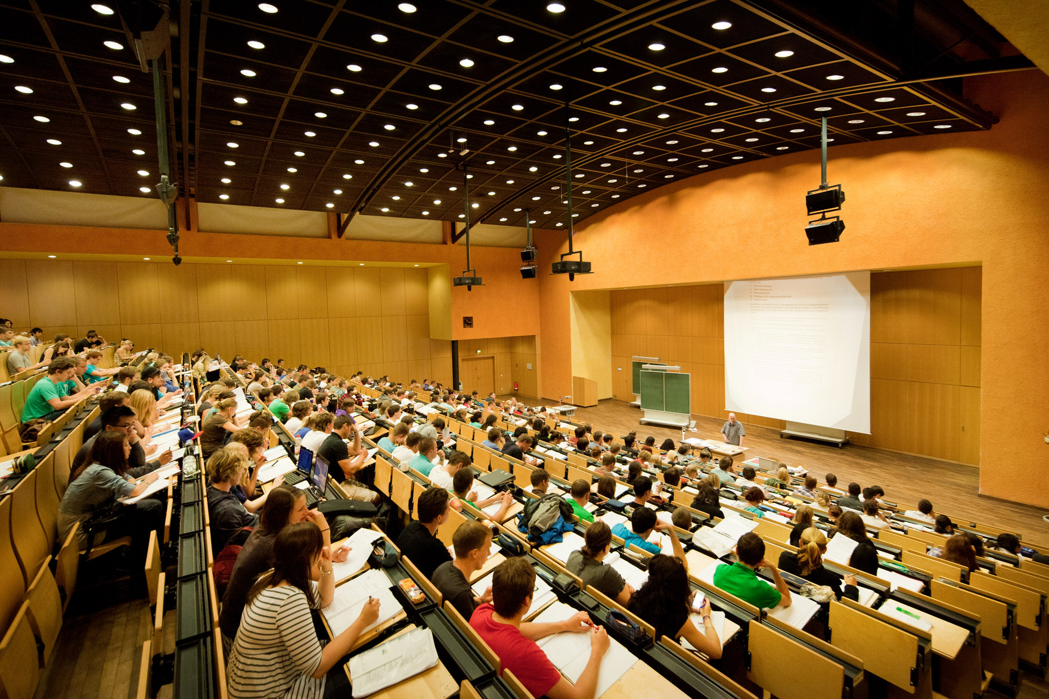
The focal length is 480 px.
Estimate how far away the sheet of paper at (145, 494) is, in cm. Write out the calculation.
Edge pixels: (121, 503), (168, 480)
Physical size ≈ 36.7 cm
Size in the image = √((168 − 121)² + (503 − 480)²) = 52 px
Distance from the camera = focal length × physical size ÷ size in the image = 480 × 36.7 ÷ 52 = 338.8 cm
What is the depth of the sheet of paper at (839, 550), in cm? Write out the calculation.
Edge pixels: (846, 536), (834, 561)
Physical size ≈ 26.2 cm
Size in the image = √((846 − 834)² + (561 − 536)²) = 28 px
Distance from the camera = focal length × physical size ÷ size in the image = 480 × 26.2 ÷ 28 = 449.1 cm
